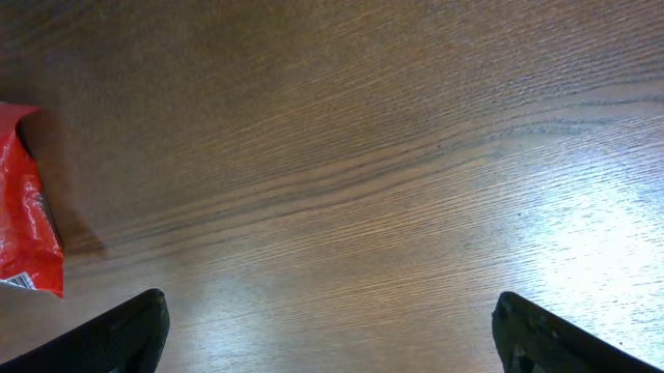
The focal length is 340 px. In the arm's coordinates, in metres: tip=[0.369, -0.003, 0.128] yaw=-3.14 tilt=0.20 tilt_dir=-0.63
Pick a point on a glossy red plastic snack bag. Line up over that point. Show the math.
Glossy red plastic snack bag: at (31, 250)
Spot straight below the gripper: (363, 175)
Error right in the picture ≈ -0.269 m
Error up in the picture ≈ -0.075 m
Picture right, in the arm's axes = (cos(yaw), sin(yaw)) = (cos(-3.14), sin(-3.14)) = (-1.000, -0.002)
Picture up, in the arm's axes = (-sin(yaw), cos(yaw)) = (0.002, -1.000)
Move = error right · picture right + error up · picture up = -0.269 · (-1.000, -0.002) + (-0.075) · (0.002, -1.000) = (0.269, 0.076) m
Goal = tip + move = (0.369, -0.003) + (0.269, 0.076) = (0.638, 0.073) m
Distance to move = √(0.269² + 0.076²) = 0.280 m
Lined up before moving (within 0.02 m)? 0.280 ≥ 0.02, so no
